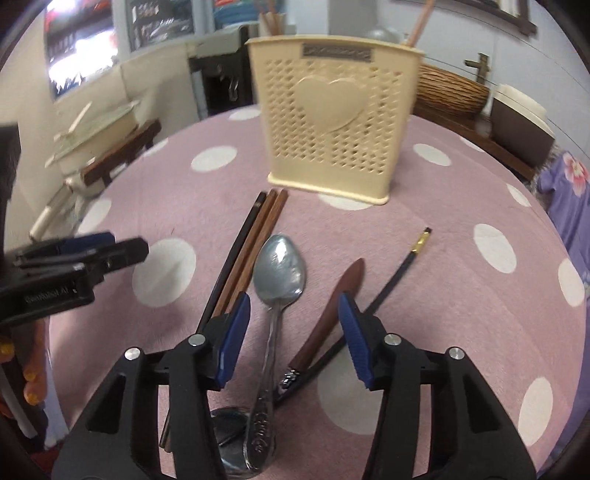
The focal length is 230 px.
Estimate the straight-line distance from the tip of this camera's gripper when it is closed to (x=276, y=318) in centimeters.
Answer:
2.5

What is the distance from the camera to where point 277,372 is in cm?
12.3

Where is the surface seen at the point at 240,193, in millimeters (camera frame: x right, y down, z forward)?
(-58, -50, 240)

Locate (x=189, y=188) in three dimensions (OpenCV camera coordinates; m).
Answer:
(-0.128, -0.062, 0.253)

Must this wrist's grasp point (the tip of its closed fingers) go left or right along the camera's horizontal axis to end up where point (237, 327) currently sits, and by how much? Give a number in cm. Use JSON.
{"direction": "left", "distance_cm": 2.6}

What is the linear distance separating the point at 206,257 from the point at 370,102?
0.613ft

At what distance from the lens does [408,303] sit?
0.150m

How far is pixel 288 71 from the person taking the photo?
0.147 meters

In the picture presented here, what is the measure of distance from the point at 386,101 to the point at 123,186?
0.366m

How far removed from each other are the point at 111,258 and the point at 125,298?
0.072 meters

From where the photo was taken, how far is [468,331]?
5.01 inches

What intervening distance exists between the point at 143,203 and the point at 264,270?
20.0 centimetres

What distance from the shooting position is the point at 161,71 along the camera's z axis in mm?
630

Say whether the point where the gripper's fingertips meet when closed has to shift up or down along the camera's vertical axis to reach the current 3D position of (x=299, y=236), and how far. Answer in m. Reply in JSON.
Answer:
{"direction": "up", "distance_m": 0.039}

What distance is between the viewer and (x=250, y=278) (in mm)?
169

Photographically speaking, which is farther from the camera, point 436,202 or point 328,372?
point 436,202

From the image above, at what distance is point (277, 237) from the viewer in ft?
0.579

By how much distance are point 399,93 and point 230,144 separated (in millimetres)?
269

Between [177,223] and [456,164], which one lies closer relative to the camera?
[177,223]

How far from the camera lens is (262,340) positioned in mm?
138

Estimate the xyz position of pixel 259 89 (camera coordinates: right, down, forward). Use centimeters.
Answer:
(-3.0, -13.1, 16.6)

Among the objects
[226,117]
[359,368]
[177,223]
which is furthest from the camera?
[226,117]

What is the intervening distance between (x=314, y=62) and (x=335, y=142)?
7.6 cm

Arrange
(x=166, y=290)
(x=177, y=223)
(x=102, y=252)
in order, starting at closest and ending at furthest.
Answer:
(x=102, y=252)
(x=166, y=290)
(x=177, y=223)

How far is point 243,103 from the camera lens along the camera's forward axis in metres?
0.740

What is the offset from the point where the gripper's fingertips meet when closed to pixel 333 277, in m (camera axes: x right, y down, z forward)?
(0.029, -0.007, 0.039)

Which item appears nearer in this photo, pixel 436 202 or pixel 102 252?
pixel 102 252
